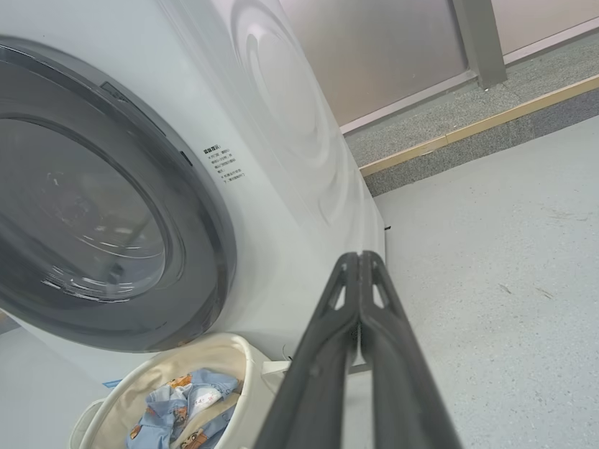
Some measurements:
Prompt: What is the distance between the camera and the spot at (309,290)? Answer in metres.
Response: The camera is 0.542 metres from the spot at (309,290).

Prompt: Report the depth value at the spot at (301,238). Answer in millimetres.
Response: Around 487 millimetres.

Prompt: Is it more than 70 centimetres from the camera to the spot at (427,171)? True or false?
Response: true

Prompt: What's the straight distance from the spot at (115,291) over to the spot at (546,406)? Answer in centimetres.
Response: About 67.9 centimetres apart.

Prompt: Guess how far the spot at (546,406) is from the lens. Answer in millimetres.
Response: 448 millimetres or so.

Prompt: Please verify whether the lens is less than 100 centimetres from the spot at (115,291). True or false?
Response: true

